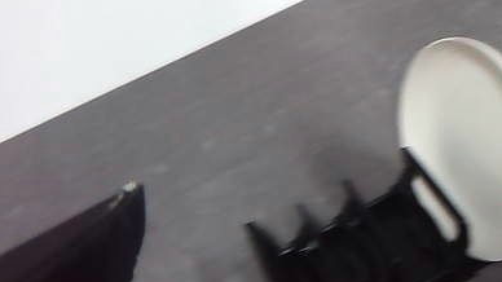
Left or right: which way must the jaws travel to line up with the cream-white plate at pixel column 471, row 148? right
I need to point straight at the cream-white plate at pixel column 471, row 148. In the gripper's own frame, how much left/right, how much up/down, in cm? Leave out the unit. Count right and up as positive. (12.6, -18.3)
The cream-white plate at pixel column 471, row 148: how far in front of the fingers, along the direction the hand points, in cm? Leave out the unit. 38.8
